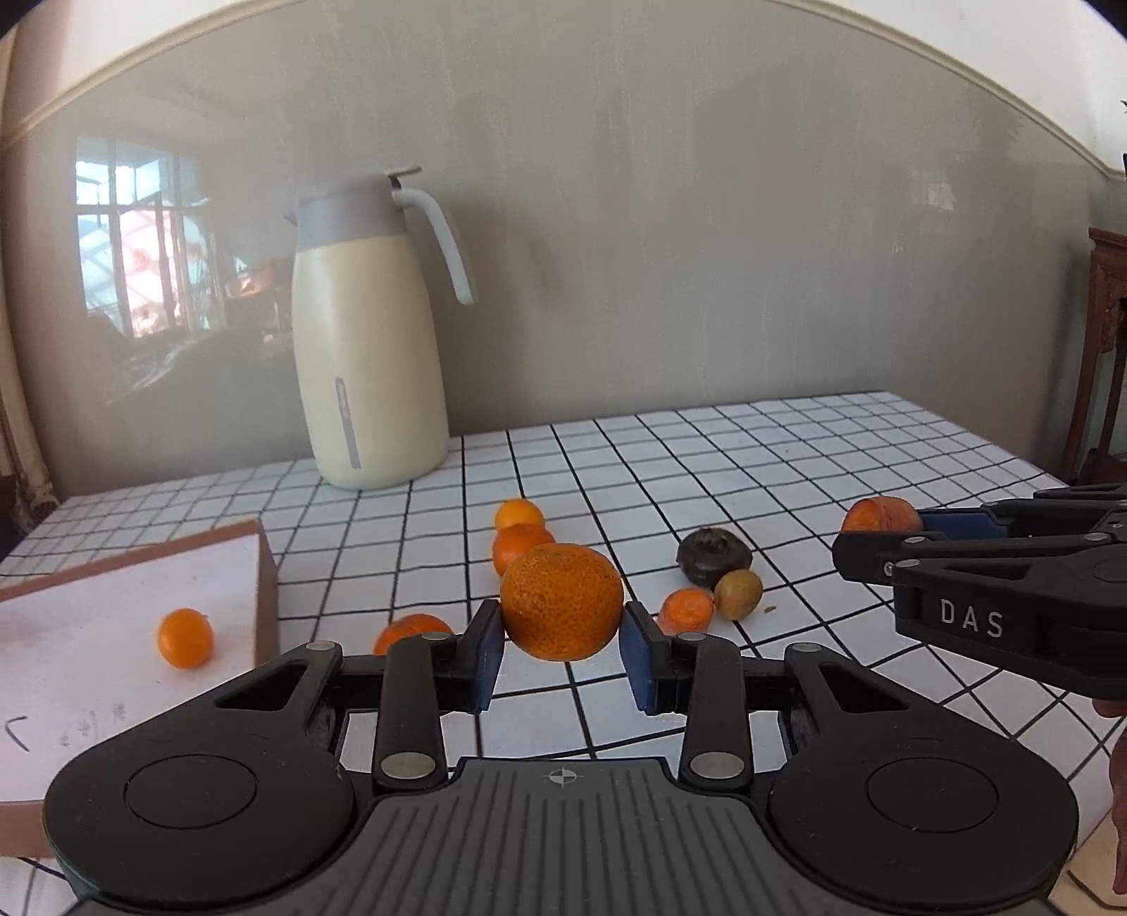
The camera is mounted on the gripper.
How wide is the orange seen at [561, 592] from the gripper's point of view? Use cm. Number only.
3.4
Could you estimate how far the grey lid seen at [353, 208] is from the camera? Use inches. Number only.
14.2
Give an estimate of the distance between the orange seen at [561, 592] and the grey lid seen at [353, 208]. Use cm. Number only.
37.7
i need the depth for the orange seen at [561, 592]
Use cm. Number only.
13.9
